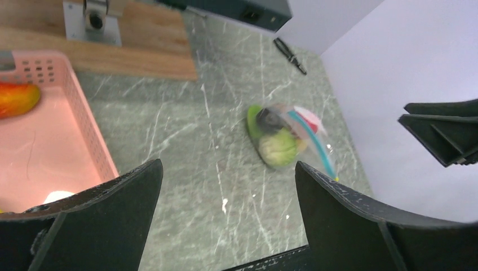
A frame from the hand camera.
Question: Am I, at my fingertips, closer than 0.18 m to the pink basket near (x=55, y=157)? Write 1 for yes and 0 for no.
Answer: 0

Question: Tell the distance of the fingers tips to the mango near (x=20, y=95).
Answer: roughly 0.401 m

